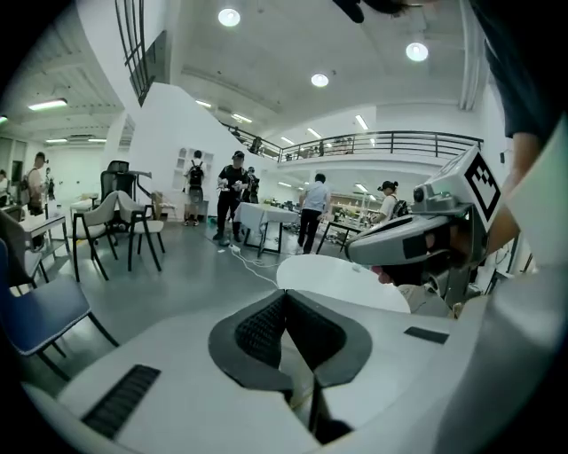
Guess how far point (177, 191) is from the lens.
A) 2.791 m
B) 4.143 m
A

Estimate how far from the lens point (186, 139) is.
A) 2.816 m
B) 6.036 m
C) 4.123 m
A

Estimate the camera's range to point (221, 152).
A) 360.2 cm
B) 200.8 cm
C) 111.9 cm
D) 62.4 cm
A

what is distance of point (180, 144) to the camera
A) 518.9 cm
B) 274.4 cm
B

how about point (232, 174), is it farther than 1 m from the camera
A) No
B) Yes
B

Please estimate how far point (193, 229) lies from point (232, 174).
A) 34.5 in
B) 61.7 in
B

